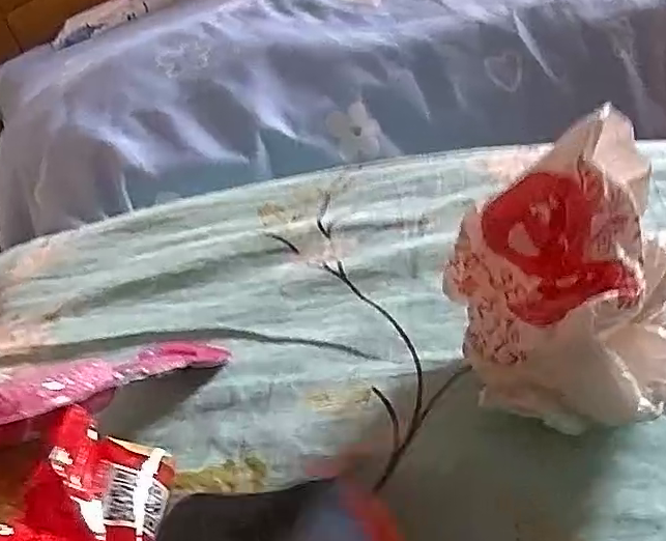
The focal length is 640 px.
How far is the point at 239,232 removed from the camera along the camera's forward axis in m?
0.289

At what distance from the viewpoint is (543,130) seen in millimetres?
525

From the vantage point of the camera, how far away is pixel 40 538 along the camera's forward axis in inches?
4.58

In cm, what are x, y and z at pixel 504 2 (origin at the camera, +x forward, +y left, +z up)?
(51.1, -14.6, 24.2)

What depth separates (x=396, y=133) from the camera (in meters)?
0.468

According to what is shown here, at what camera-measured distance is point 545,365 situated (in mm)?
133

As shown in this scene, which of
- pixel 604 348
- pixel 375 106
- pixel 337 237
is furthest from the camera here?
pixel 375 106

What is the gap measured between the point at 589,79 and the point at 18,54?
209.4 centimetres

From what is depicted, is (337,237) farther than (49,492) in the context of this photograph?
Yes

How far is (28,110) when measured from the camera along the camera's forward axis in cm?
53.5

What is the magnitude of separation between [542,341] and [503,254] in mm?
24

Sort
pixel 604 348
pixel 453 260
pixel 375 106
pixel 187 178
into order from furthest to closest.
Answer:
pixel 375 106 > pixel 187 178 > pixel 453 260 > pixel 604 348

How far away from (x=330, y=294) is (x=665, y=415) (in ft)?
0.411

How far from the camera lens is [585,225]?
126mm

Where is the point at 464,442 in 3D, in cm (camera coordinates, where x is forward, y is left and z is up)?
(15.6, -3.4, -4.2)

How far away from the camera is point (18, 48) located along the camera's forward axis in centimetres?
201.9

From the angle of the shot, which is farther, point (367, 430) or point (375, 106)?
point (375, 106)

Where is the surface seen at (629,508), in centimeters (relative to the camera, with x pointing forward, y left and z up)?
(12.6, -6.8, -4.9)

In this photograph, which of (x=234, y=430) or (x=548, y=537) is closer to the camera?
(x=548, y=537)

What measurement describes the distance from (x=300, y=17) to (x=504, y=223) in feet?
1.319

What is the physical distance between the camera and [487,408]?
0.162 m

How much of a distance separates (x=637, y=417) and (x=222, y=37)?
1.418ft

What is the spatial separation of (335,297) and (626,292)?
11.8 cm
